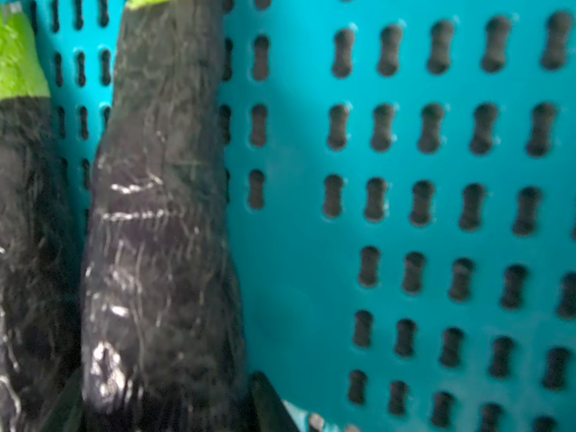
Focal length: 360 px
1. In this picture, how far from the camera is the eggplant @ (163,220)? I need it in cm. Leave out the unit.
6.5
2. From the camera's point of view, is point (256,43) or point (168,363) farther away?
point (256,43)
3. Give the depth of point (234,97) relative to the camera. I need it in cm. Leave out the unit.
8.8
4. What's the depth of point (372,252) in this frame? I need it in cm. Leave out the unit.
9.5
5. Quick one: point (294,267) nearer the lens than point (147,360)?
no
